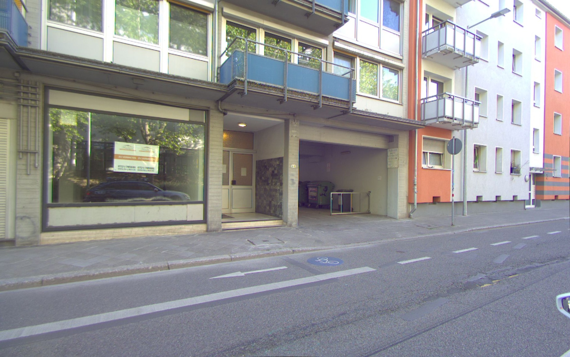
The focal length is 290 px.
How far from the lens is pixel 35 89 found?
624 centimetres

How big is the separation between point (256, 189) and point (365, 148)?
18.8 feet

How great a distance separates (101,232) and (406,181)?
432 inches

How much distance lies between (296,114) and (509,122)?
1423 cm

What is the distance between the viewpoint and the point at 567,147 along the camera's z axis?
2101 centimetres

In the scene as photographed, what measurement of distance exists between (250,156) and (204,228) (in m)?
4.10

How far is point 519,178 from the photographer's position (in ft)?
56.6

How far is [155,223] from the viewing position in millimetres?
7550

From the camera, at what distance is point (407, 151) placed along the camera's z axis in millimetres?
12400

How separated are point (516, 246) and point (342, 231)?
14.3 ft

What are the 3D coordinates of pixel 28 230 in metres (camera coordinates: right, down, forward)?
(-5.53, 1.03, 6.24)

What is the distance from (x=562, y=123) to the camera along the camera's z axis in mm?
20461

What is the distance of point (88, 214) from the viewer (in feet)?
22.3

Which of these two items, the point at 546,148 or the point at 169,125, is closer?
the point at 169,125

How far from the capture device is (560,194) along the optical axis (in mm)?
20466

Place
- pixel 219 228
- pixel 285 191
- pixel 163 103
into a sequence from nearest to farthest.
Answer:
1. pixel 163 103
2. pixel 219 228
3. pixel 285 191

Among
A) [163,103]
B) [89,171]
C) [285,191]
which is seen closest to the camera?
[163,103]

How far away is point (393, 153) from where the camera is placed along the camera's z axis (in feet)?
40.0

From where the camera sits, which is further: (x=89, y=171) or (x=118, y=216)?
(x=89, y=171)

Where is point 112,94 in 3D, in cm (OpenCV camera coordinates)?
(-418, -198, 699)

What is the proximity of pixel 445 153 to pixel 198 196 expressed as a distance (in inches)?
451

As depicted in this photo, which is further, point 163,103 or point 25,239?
point 163,103

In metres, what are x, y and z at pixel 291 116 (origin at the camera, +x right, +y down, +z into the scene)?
(0.14, -1.99, 9.48)
